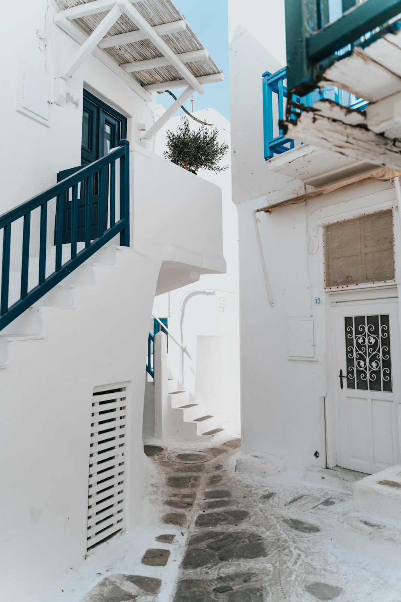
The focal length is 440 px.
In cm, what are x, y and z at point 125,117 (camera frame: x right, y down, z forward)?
(-123, -299, 719)

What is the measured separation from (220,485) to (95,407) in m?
2.57

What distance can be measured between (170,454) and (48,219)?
4250 millimetres

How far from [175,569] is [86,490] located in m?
1.01

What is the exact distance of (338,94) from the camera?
5.72m

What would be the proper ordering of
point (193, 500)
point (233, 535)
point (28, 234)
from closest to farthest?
point (28, 234) → point (233, 535) → point (193, 500)

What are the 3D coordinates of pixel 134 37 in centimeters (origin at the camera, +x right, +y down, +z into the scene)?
(-88, -352, 588)

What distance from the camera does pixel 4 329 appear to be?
3.93m

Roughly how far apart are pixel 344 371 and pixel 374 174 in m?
2.45

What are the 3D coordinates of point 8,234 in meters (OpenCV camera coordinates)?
(-1.45, -0.50, 3.30)

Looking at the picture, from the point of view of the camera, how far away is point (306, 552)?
388cm

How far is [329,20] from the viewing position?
70.6 inches

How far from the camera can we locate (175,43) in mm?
5957

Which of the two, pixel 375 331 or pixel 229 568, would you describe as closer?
pixel 229 568

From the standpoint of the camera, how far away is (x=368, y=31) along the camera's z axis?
158cm

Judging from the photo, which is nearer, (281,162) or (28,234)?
(28,234)

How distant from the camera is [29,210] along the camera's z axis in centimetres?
351

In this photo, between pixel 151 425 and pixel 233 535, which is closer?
pixel 233 535

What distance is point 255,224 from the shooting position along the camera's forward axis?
22.1 ft

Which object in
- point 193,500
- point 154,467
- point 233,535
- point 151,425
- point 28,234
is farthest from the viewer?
point 151,425

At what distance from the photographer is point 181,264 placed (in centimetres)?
553

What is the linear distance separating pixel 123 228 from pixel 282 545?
3.41 metres

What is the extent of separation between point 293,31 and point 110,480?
12.7ft
